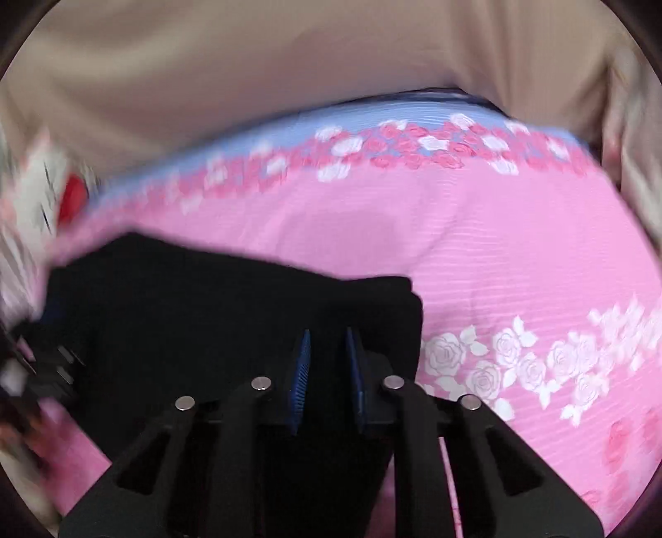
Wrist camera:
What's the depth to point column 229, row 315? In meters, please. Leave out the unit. 0.154
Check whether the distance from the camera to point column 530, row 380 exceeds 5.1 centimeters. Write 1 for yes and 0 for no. 1
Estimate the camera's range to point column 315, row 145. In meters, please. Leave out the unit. 0.290
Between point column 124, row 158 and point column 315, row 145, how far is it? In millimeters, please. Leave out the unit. 489
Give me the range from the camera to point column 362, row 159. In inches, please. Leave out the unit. 9.7
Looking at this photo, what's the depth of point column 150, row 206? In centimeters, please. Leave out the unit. 33.0
